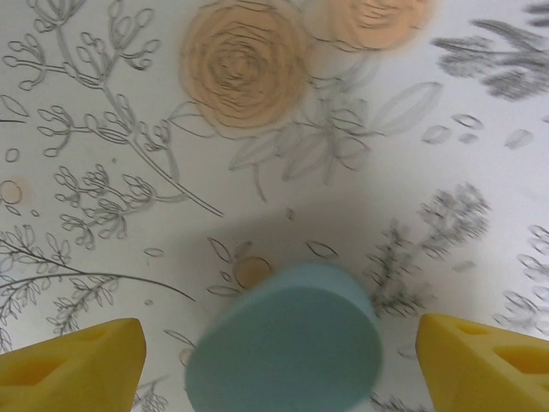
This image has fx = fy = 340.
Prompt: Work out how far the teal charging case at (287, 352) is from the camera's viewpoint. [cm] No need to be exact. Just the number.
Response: 9

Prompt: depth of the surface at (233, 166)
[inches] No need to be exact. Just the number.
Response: 4

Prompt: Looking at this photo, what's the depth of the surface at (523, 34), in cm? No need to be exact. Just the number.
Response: 9

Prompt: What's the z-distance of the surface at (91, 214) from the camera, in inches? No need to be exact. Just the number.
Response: 5

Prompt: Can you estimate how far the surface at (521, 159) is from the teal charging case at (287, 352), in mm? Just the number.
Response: 83

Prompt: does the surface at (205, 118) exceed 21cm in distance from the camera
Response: No

